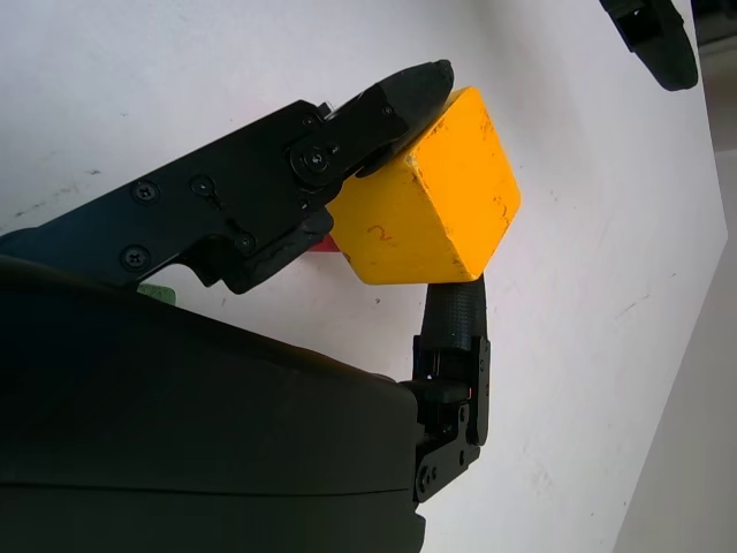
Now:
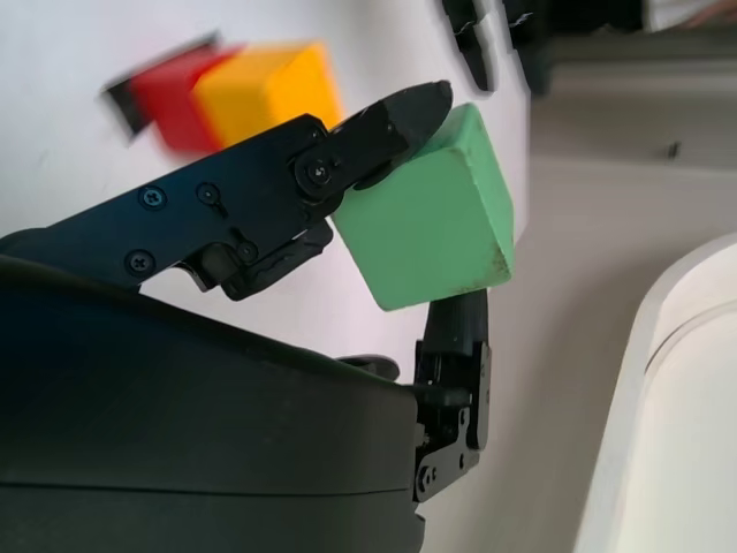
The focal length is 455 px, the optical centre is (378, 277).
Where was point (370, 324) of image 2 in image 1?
[550, 396]
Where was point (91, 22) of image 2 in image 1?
[192, 121]
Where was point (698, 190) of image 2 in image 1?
out of view
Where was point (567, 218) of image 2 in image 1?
out of view
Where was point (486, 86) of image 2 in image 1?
[681, 75]
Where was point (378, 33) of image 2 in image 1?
[512, 52]
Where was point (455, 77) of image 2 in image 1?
[610, 80]
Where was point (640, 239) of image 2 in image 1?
out of view
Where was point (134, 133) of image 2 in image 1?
hidden
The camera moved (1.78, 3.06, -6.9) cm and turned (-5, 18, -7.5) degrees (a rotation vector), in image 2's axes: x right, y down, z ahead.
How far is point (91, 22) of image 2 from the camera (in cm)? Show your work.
Same point in image 1: (192, 121)
Lens distortion: small
With the camera's turn undone = (192, 121) rotated by (5, -18, 7.5) degrees = (13, -4)
Disparity in x = 13 − 91 = -78 px
Pixels from centre = 13 − 378 = -365 px
Depth = (focal length × move right − pixels from centre × move ahead) ÷ disparity = (455 × 1.78 − (-365) × (-6.9)) ÷ (-78) = (809.9 − 2518.5) ÷ (-78) = -1708.6 ÷ (-78) = 21.9 cm
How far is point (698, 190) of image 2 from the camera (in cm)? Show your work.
Same point in image 1: out of view, so can't triangulate
Estimated depth ≈ 104.3 cm
